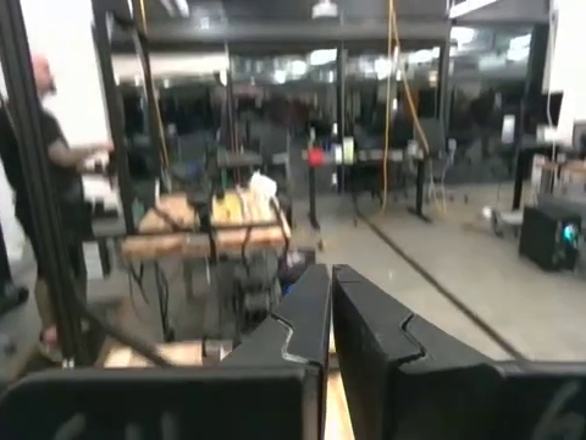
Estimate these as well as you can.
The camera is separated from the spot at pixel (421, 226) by 13.9 feet.
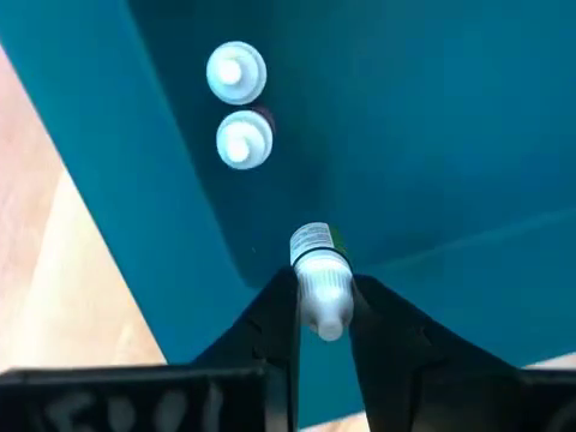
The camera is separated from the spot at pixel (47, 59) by 0.3 feet.
